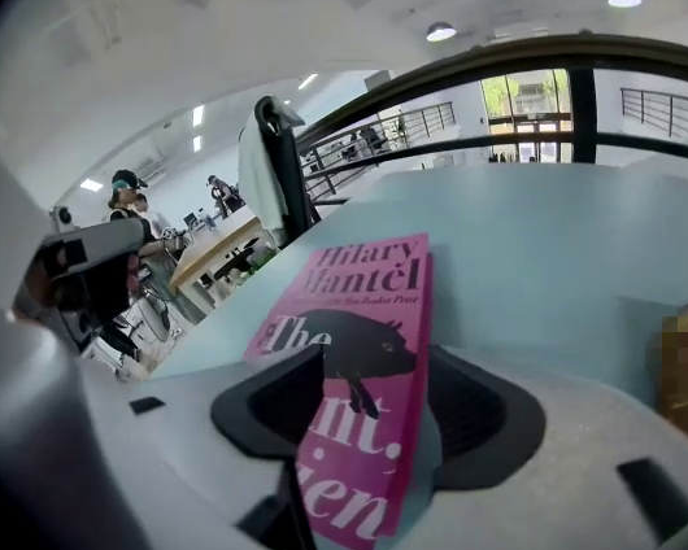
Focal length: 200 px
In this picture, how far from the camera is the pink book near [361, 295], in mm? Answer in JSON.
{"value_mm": 171}
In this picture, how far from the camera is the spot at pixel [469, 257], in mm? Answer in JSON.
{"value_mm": 183}
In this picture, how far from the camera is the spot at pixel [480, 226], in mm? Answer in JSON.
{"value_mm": 207}
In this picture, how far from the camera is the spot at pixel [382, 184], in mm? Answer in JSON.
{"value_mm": 483}
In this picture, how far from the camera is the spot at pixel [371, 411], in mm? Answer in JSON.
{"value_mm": 101}
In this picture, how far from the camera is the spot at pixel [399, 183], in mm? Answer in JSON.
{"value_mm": 442}
